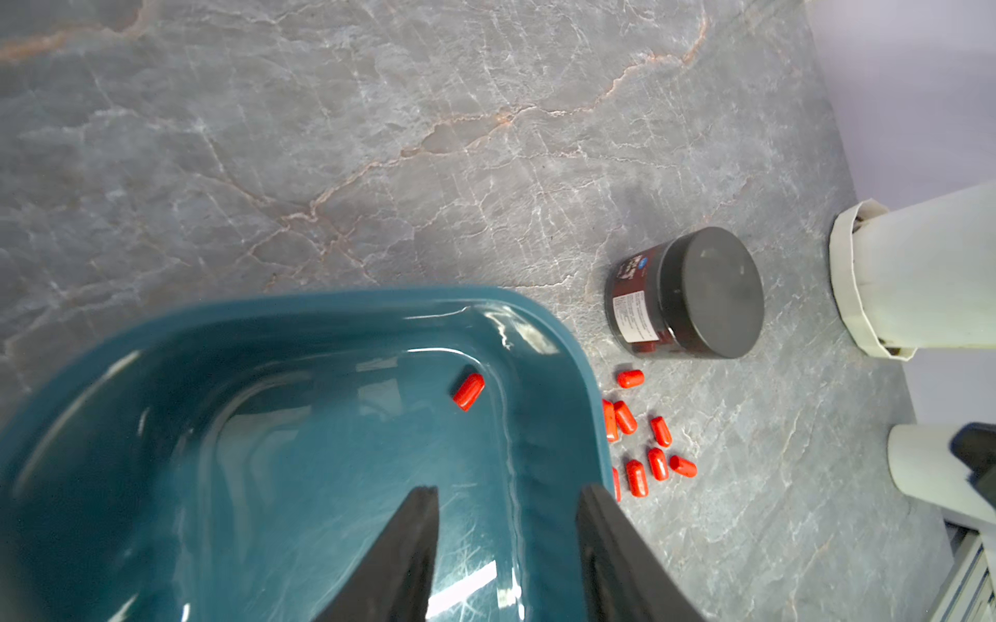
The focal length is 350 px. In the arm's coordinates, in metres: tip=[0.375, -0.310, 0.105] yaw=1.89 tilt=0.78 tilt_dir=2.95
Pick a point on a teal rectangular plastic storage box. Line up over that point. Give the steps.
Teal rectangular plastic storage box: pixel (322, 431)
Where the gripper would land: (426, 450)
Gap right in the picture: about -0.046 m
Gap up in the picture: about 0.011 m
Picture right, in the arm's axes = (cos(yaw), sin(yaw)) = (cos(1.89), sin(1.89)) = (-0.314, 0.949)
Picture up, in the arm's axes = (-sin(yaw), cos(yaw)) = (-0.949, -0.314)
Move = gap right * picture right + gap up * picture up = -0.046 * (-0.314, 0.949) + 0.011 * (-0.949, -0.314) = (0.004, -0.047) m
Target = tip + move = (0.375, -0.310) + (0.004, -0.047) = (0.379, -0.357) m
Distance to move = sqrt(0.004^2 + (-0.047)^2) = 0.047 m
Lined up to begin with (within 0.02 m)? 0.047 >= 0.02, so no
